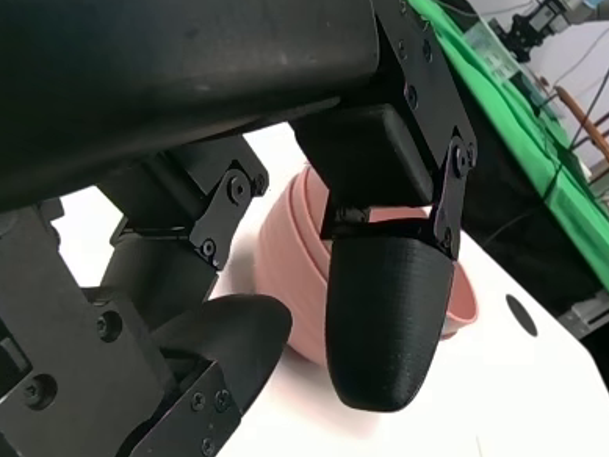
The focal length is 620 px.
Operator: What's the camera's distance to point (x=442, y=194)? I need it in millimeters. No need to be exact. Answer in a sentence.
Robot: The distance from the camera to point (x=442, y=194) comes out to 137 mm.
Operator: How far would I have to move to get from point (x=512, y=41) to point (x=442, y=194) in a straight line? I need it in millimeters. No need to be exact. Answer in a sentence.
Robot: Taking depth into account, point (x=512, y=41) and point (x=442, y=194) are 1460 mm apart.
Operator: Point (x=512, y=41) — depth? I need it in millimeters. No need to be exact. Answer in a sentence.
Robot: The distance between the lens and point (x=512, y=41) is 1447 mm.
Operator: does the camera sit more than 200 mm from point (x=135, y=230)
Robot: No.
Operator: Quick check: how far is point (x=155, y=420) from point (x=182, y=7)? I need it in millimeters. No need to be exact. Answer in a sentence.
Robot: The actual distance between point (x=155, y=420) and point (x=182, y=7) is close to 61 mm.
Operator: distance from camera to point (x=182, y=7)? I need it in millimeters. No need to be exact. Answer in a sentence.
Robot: From where the picture was taken, point (x=182, y=7) is about 69 mm away.
